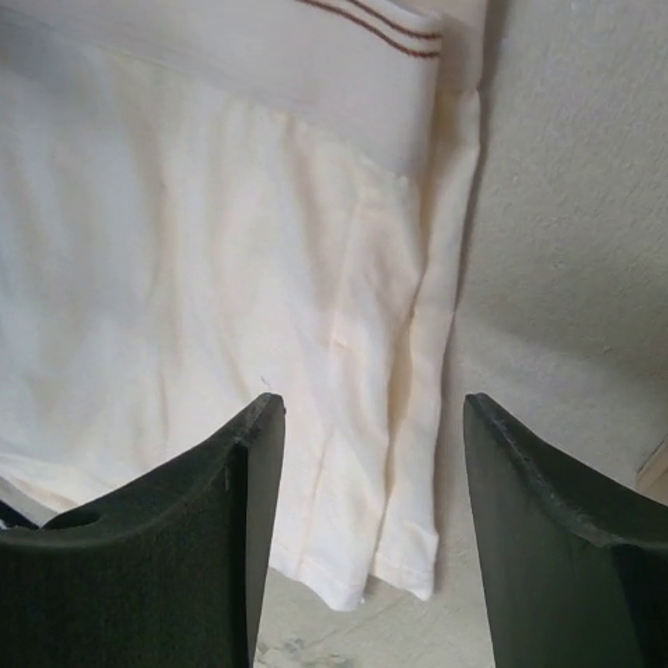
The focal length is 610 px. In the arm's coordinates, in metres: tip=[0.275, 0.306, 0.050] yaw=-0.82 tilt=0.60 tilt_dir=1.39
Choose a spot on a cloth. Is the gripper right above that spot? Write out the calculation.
Cloth: pixel (227, 142)
Where the gripper would land: (424, 345)
Error right in the picture ≈ -0.061 m
Error up in the picture ≈ 0.057 m
Picture right, in the arm's axes = (cos(yaw), sin(yaw)) = (cos(-0.82), sin(-0.82)) = (0.682, -0.731)
Picture up, in the arm's axes = (-sin(yaw), cos(yaw)) = (0.731, 0.682)
Move = error right × picture right + error up × picture up = -0.061 × (0.682, -0.731) + 0.057 × (0.731, 0.682) = (0.000, 0.083) m
New position = tip + move = (0.275, 0.306) + (0.000, 0.083) = (0.275, 0.389) m
Length of the move = √(0.000² + 0.083²) = 0.083 m
Lined up (within 0.02 m)? 0.083 ≥ 0.02, so no
